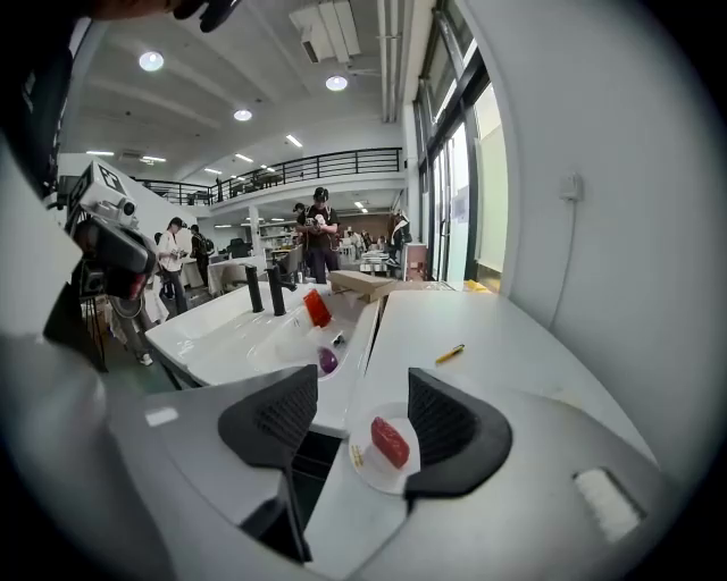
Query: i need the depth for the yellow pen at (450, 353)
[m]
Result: Maybe 0.384 metres.
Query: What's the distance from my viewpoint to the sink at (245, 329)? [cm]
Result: I'd say 47.7 centimetres.
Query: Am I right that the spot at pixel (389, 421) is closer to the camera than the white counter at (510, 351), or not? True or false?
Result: true
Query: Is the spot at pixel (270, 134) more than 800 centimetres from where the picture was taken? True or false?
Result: false
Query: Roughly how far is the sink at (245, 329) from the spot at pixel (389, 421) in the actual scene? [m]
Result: Straight line: 0.489 metres.
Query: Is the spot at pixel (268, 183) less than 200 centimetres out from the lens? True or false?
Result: false
